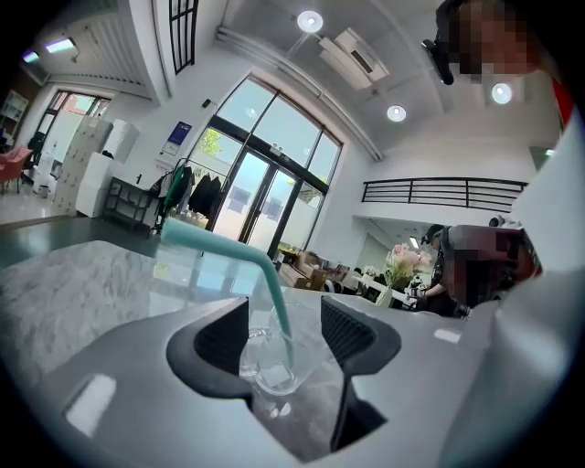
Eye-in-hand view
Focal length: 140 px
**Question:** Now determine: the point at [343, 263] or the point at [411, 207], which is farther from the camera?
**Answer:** The point at [343, 263]

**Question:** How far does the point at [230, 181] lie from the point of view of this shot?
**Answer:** 9 feet

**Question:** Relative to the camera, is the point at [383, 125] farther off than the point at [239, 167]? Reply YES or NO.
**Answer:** YES

